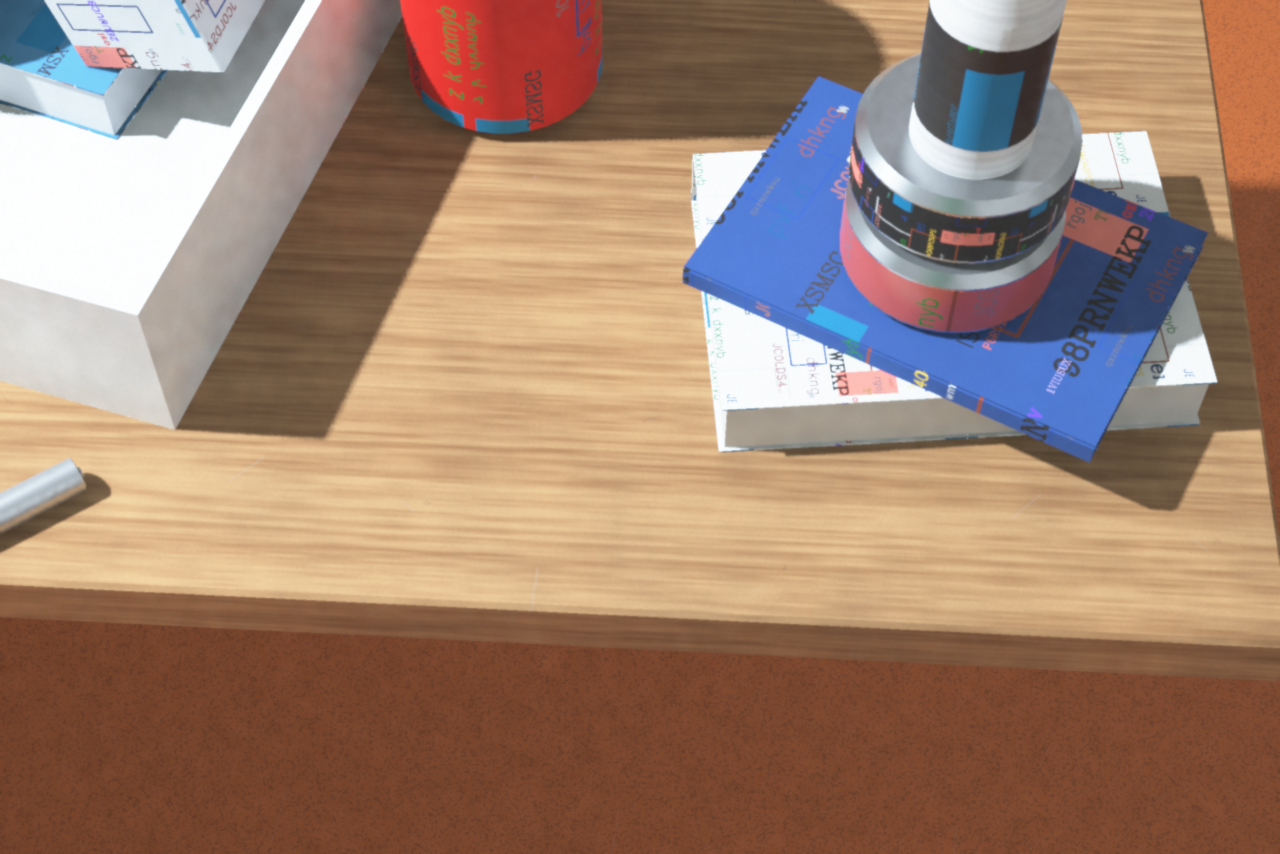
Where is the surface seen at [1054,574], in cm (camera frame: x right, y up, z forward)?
(15.8, -5.6, 77.9)

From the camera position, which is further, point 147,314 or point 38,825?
point 38,825

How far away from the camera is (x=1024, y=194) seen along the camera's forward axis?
74.3cm

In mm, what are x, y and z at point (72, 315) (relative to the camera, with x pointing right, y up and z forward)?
(-213, 42, 769)

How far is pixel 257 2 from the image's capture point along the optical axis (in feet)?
2.87

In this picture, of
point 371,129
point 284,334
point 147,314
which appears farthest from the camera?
point 371,129

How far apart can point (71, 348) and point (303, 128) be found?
144 millimetres

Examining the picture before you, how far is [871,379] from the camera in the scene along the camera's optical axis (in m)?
0.79

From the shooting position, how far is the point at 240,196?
2.684 ft

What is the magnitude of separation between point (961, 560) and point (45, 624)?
0.89m

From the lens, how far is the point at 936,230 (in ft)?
2.47

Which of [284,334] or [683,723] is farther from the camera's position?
[683,723]

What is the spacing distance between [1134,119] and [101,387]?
462mm

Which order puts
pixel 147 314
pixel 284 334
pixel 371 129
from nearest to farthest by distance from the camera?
1. pixel 147 314
2. pixel 284 334
3. pixel 371 129

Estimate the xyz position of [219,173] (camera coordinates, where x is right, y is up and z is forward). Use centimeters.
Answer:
(-16.3, 9.8, 79.3)

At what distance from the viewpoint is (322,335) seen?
842 millimetres

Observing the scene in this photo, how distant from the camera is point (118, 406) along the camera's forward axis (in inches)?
32.07

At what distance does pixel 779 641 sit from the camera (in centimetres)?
78.0

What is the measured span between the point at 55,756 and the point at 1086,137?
0.88 meters

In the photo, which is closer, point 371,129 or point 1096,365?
point 1096,365

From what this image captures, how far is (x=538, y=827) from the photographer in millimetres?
1386

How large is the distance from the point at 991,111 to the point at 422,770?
2.694 ft

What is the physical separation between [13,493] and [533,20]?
282mm
